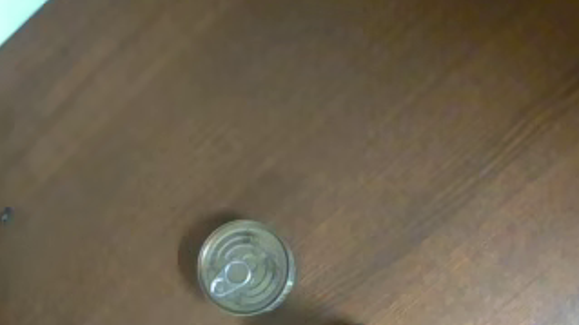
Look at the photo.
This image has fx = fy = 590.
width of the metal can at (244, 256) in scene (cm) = 8
